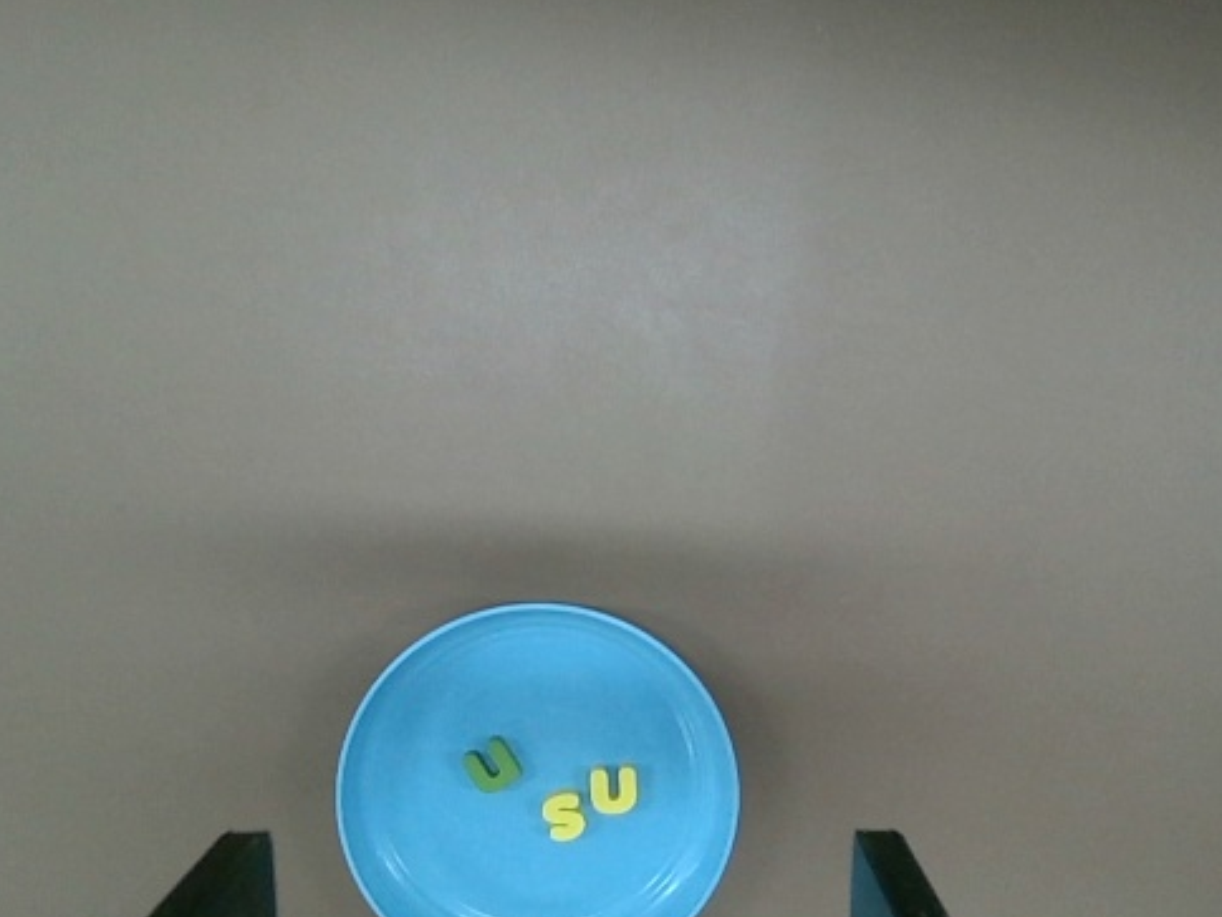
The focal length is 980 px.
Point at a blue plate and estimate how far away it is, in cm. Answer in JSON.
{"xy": [455, 855], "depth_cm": 50.3}
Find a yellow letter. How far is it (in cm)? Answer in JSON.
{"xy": [612, 804], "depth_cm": 50.0}
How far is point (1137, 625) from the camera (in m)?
0.511
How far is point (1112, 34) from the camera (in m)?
0.481
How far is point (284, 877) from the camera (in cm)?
50.4
